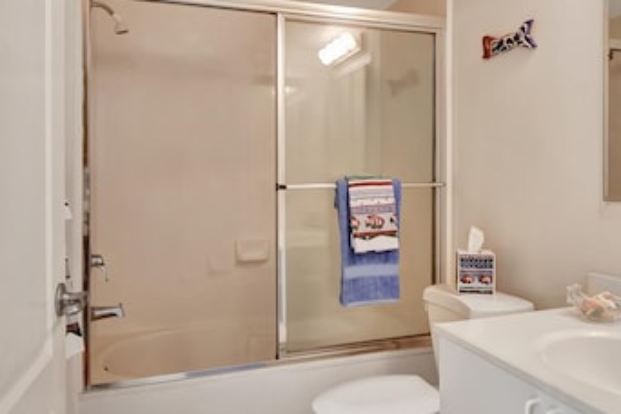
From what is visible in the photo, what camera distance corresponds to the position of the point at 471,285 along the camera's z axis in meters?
1.97

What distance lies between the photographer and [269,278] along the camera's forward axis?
2795 mm

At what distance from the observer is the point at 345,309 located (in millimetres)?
2625

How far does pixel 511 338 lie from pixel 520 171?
3.06 ft

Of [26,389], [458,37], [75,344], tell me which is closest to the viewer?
[26,389]

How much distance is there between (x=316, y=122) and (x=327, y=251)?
2.08ft

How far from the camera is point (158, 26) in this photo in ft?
9.25

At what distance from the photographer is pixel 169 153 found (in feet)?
9.56

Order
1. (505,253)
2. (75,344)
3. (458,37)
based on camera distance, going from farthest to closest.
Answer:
(458,37)
(505,253)
(75,344)

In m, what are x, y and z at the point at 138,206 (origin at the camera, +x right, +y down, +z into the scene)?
(-0.87, 0.01, 2.83)

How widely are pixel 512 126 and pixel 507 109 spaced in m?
0.08

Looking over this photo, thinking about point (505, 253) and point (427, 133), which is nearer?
point (505, 253)

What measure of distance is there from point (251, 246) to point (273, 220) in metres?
0.26

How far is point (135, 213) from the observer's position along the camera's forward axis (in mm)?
2824

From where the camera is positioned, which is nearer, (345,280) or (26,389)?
(26,389)

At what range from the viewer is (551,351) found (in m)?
1.24

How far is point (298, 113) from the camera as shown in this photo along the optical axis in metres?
2.60

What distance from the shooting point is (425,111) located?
2.66 meters

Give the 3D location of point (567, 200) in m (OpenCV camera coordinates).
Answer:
(0.89, -0.02, 1.76)

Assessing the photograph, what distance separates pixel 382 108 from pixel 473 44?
559 mm

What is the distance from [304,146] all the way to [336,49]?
50cm

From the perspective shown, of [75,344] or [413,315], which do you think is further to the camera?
[413,315]

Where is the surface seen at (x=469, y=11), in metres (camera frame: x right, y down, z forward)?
(0.72, -0.87, 2.40)
